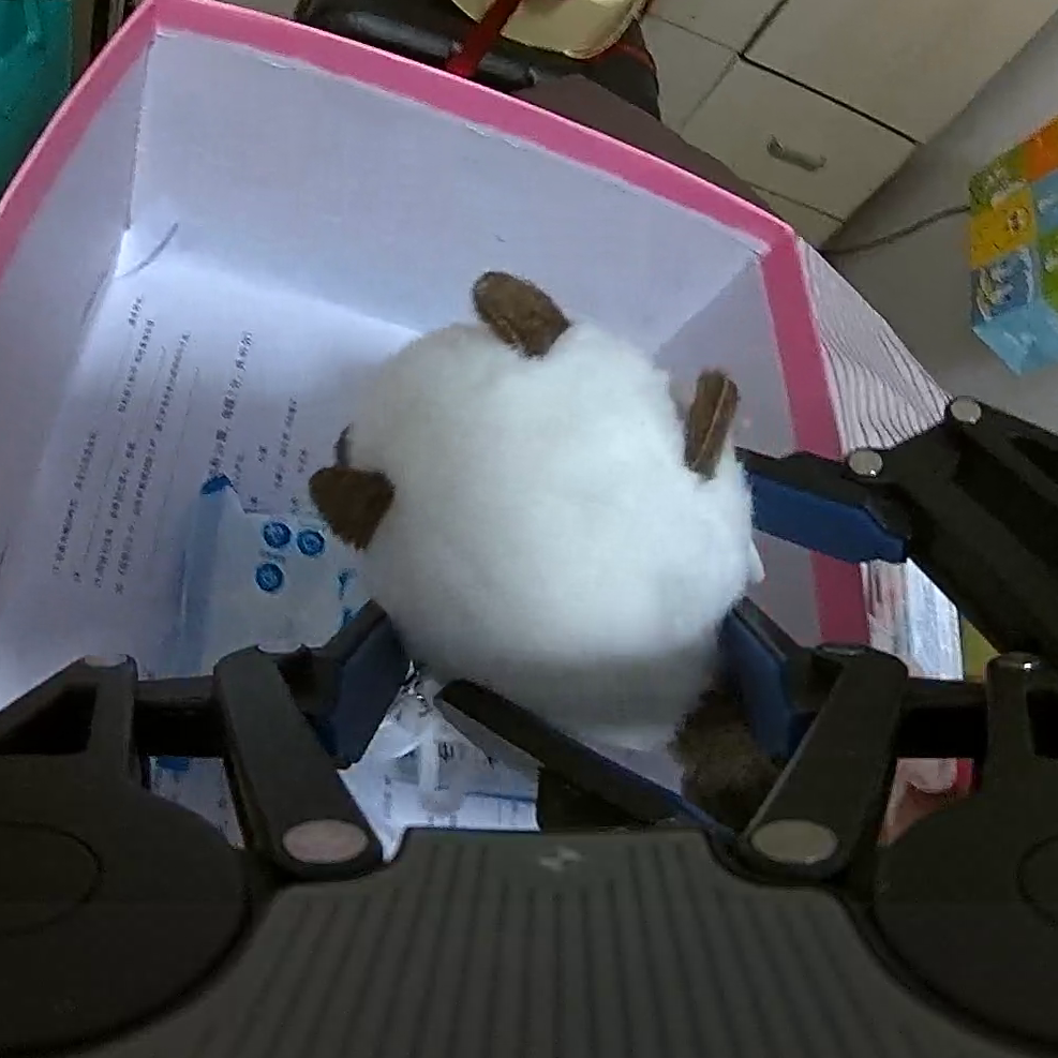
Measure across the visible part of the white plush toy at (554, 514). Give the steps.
Real span ≈ 6.8 cm
Edges: (354, 420), (737, 600)
Span in the image = √((737 - 354)² + (600 - 420)²) = 423 px
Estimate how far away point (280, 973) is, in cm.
4.4
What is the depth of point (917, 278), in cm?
104.6
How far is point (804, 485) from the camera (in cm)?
15.0
